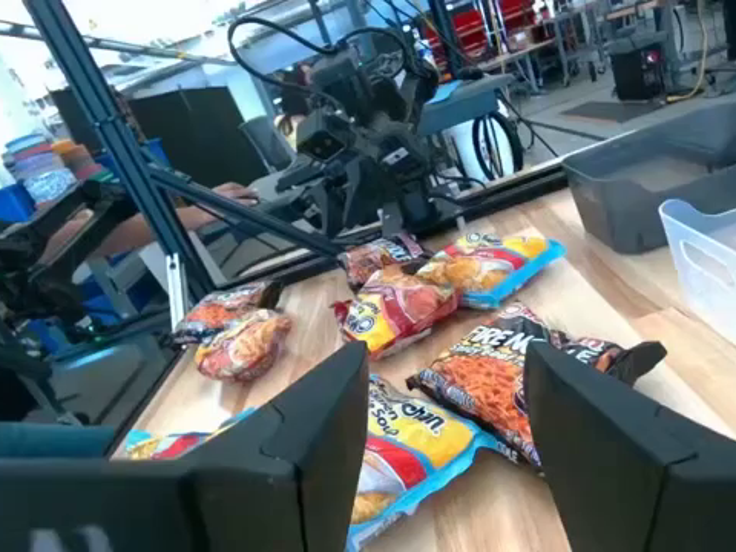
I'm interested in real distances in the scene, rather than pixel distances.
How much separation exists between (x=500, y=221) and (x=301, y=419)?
0.676m

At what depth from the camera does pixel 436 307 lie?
46.9 cm

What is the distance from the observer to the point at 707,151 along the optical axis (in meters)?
0.546

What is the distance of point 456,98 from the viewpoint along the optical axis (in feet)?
4.118

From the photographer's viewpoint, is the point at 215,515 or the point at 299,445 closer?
the point at 215,515

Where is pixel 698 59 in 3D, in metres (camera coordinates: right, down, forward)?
(2.967, -1.951, 4.171)

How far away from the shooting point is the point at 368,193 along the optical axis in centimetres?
55.6

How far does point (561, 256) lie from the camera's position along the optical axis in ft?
1.671

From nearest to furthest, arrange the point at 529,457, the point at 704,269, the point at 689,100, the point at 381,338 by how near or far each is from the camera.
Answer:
the point at 529,457 < the point at 704,269 < the point at 381,338 < the point at 689,100

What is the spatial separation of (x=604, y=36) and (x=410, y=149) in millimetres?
5060

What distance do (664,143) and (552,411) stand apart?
61.0 cm

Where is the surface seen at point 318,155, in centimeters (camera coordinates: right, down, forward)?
(-5.8, -14.3, 59.1)

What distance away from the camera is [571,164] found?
566 mm

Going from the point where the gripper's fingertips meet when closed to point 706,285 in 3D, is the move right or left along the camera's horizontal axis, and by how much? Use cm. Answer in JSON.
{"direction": "right", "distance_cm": 21.6}

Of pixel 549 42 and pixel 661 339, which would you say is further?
pixel 549 42

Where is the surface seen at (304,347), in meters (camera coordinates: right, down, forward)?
(-0.074, 0.084, 0.587)

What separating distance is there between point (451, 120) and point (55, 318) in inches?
38.59

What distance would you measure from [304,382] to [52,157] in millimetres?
3043

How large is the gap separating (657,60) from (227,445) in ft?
16.846

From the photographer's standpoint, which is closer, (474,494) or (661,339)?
(474,494)

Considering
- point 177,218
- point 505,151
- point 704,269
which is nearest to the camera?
point 704,269

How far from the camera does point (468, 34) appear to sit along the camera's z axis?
4467 mm

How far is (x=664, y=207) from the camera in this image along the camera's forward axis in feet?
1.178

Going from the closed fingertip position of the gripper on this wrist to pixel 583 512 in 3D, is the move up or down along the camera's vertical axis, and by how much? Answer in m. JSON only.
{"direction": "down", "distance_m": 0.018}

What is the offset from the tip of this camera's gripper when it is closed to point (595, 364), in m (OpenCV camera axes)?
(0.120, 0.034, 0.180)

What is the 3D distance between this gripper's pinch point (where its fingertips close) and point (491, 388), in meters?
0.214

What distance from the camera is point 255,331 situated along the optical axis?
1.817 feet
